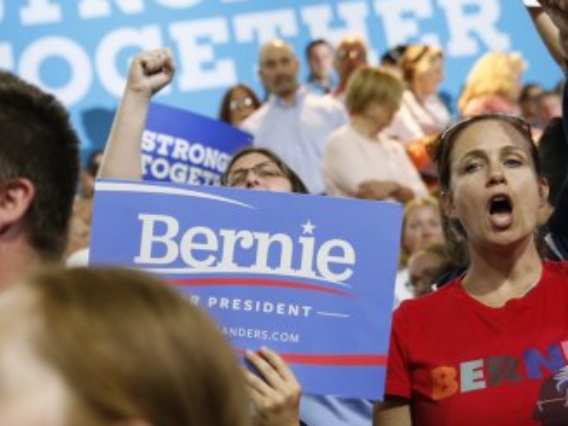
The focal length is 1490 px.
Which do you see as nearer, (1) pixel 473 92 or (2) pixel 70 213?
(2) pixel 70 213

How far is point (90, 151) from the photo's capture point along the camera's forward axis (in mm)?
10987

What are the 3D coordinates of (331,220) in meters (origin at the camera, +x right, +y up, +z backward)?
(0.10, -0.02, -3.23)

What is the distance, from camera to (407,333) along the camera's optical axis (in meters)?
3.29

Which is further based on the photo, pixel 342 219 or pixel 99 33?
pixel 99 33

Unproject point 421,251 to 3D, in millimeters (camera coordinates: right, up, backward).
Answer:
(509, -144, -5559)

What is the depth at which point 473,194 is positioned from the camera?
133 inches

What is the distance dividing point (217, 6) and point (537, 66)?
8.37ft

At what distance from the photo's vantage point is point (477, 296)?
3.33m

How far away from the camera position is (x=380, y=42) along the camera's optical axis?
37.9ft

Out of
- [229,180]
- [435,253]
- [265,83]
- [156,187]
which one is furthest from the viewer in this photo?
[265,83]

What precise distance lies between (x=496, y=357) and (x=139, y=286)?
6.17 ft

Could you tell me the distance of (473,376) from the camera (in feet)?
10.3

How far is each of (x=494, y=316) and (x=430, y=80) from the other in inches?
283

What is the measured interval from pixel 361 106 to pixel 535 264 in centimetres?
472

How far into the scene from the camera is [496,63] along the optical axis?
9.95m

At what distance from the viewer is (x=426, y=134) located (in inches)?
376

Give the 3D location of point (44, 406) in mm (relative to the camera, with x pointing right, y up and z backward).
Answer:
(-205, -165, -1264)

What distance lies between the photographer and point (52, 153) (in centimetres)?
233

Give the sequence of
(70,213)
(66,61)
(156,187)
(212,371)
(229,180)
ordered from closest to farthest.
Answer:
1. (212,371)
2. (70,213)
3. (156,187)
4. (229,180)
5. (66,61)

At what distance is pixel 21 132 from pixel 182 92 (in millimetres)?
8977

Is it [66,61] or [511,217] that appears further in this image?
[66,61]

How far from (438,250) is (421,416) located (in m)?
2.27
